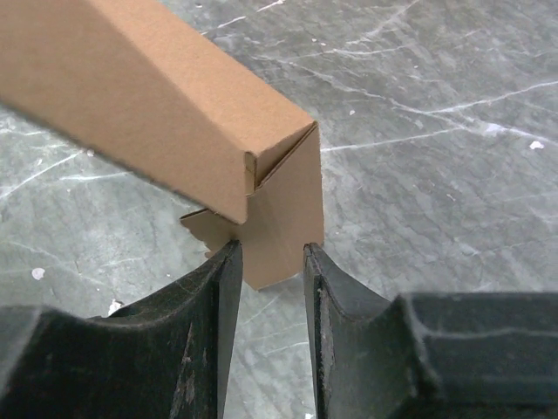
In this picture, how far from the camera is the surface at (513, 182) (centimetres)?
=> I'd estimate 24.6 centimetres.
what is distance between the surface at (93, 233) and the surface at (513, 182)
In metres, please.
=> approx 0.316 metres
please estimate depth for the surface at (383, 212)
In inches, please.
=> Depth: 9.7 inches.
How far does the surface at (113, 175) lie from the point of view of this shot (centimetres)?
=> Depth: 28.3 centimetres.
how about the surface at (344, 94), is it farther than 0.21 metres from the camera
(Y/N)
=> Y
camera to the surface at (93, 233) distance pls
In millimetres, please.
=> 262 millimetres from the camera.
